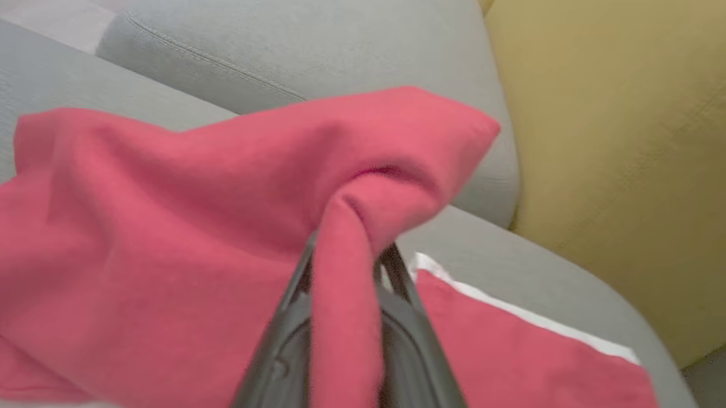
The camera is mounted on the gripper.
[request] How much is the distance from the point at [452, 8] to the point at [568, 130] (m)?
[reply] 0.53 m
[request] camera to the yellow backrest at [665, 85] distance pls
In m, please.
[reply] 0.43 m
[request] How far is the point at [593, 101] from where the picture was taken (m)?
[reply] 0.53 m
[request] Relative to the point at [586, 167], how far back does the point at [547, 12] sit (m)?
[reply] 0.33 m
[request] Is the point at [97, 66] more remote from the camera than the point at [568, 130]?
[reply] no
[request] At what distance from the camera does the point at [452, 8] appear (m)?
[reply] 0.96 m
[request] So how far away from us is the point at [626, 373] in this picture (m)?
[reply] 0.24 m
